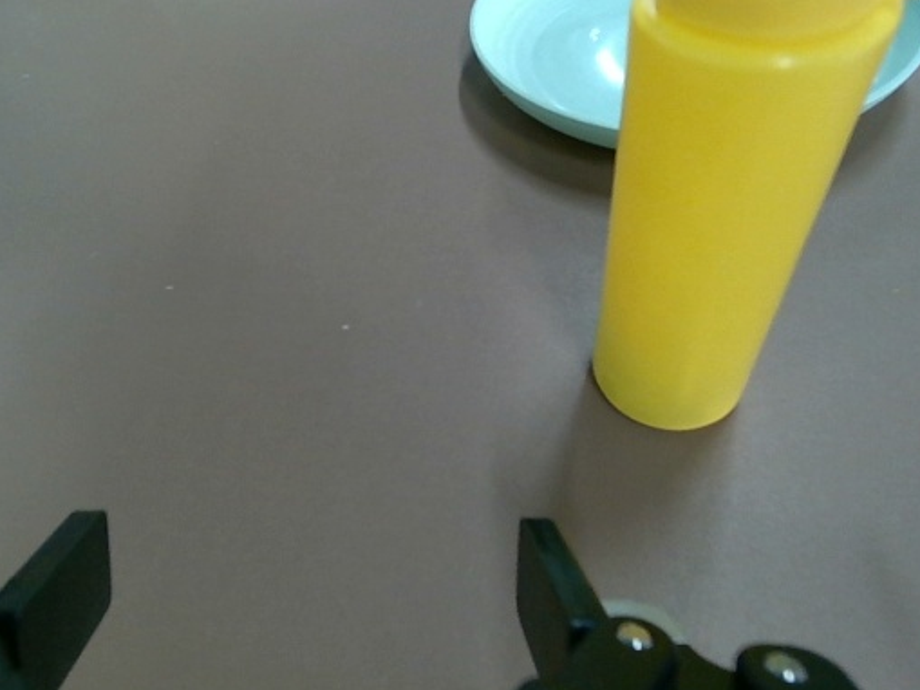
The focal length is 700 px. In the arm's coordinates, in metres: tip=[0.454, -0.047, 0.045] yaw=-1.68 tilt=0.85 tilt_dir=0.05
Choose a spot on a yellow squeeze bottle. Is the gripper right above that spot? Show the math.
Yellow squeeze bottle: pixel (765, 20)
Where the gripper would land: (359, 598)
Gap right in the image: about 0.096 m
Gap up in the image: about 0.048 m
Image right, in the arm's axes = (cos(yaw), sin(yaw)) = (cos(-1.68), sin(-1.68)) = (-0.109, -0.994)
Image up, in the arm's axes = (-sin(yaw), cos(yaw)) = (0.994, -0.109)
Move = gap right * image right + gap up * image up = 0.096 * (-0.109, -0.994) + 0.048 * (0.994, -0.109) = (0.037, -0.101) m
Goal = tip + move = (0.454, -0.047) + (0.037, -0.101) = (0.491, -0.148) m
Distance to move = sqrt(0.037^2 + (-0.101)^2) = 0.108 m
Lined up (within 0.02 m)? 0.108 >= 0.02, so no
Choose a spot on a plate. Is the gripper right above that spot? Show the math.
Plate: pixel (548, 17)
Where the gripper would land: (359, 598)
Gap right in the image: about 0.106 m
Gap up in the image: about 0.287 m
Image right, in the arm's axes = (cos(yaw), sin(yaw)) = (cos(-1.68), sin(-1.68)) = (-0.109, -0.994)
Image up, in the arm's axes = (-sin(yaw), cos(yaw)) = (0.994, -0.109)
Move = gap right * image right + gap up * image up = 0.106 * (-0.109, -0.994) + 0.287 * (0.994, -0.109) = (0.274, -0.137) m
Goal = tip + move = (0.454, -0.047) + (0.274, -0.137) = (0.728, -0.184) m
Distance to move = sqrt(0.274^2 + (-0.137)^2) = 0.306 m
Lined up (within 0.02 m)? 0.306 >= 0.02, so no
